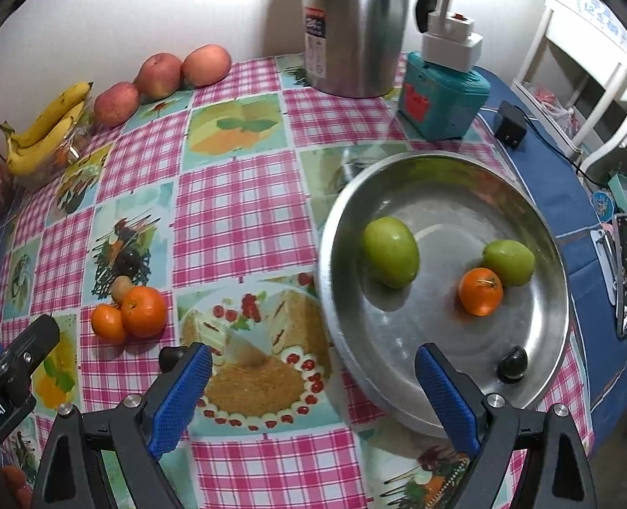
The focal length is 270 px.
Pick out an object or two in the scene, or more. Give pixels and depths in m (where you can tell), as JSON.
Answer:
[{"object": "metal dish", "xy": [542, 330]}, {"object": "teal box", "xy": [441, 100], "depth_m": 0.209}, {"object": "small dark fruit", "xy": [513, 363], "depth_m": 0.151}]

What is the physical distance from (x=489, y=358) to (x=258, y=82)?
1.370 ft

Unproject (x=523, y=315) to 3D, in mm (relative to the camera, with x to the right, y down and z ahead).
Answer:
(191, 51, 181)

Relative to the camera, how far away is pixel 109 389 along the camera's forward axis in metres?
0.160

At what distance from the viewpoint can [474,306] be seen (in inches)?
6.61

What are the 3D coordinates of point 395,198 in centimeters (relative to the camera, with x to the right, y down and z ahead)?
(7.0, -4.9, 21.7)

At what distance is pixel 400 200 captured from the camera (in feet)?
0.717

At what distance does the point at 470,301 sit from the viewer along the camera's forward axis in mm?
170

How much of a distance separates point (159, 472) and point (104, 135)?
1.545 feet

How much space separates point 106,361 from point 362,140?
0.331 meters

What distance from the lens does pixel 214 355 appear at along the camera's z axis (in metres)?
0.178

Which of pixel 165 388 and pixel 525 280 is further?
pixel 525 280

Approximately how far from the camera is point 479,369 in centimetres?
16.7

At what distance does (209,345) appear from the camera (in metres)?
0.181

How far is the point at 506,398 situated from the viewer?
144mm

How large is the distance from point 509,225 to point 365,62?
241mm

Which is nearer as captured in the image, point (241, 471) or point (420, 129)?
point (241, 471)

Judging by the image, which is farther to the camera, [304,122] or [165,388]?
[304,122]
